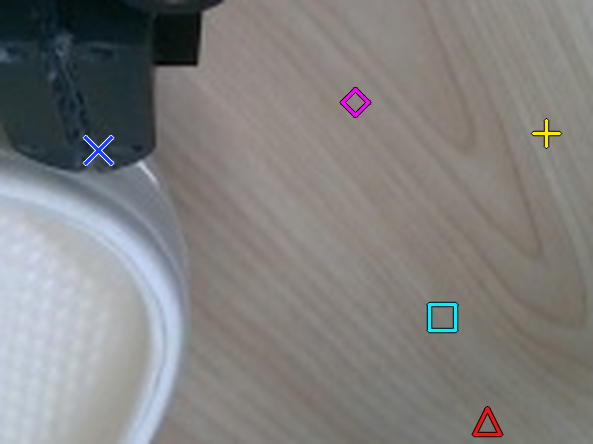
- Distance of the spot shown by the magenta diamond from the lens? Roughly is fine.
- About 181 millimetres.
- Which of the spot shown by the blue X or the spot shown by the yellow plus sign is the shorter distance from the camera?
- The spot shown by the blue X, I think.
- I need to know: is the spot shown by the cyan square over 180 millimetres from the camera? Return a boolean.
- True
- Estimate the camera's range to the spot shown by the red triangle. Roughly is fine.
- I'd say 271 millimetres.
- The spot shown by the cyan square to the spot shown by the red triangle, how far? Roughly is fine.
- Around 56 millimetres.
